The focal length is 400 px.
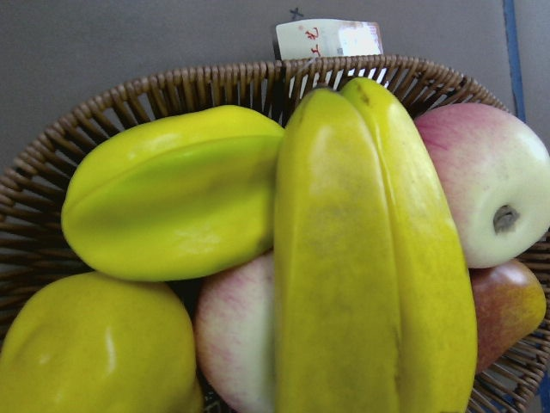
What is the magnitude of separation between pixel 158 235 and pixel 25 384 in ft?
0.214

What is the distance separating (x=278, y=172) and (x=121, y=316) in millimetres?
76

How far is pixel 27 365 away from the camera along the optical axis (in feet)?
0.444

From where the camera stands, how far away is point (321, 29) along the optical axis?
0.226 meters

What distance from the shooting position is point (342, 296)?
0.404ft

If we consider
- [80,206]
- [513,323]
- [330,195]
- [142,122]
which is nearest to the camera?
[330,195]

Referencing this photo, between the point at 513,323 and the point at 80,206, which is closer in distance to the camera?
the point at 80,206

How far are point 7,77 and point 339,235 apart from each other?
17.5 cm

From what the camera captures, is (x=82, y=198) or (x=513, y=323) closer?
(x=82, y=198)

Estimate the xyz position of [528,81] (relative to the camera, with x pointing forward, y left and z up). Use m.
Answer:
(0.291, -0.185, 0.091)

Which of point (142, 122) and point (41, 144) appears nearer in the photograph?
point (41, 144)

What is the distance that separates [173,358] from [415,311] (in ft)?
0.287

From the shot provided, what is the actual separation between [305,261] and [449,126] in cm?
11.0

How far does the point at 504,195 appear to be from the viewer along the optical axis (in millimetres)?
175

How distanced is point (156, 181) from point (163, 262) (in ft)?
0.098

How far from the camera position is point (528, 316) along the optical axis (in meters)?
0.211

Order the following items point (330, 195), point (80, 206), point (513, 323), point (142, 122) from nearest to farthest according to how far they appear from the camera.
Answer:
point (330, 195) < point (80, 206) < point (142, 122) < point (513, 323)

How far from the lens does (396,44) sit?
0.255 meters

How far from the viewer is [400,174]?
13.5 centimetres

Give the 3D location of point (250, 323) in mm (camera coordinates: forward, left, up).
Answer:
(147, 9, -43)

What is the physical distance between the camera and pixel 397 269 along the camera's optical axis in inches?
5.12

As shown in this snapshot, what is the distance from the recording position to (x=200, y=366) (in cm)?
16.1

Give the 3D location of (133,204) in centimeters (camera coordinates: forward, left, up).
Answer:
(14.0, 5.0, 0.0)
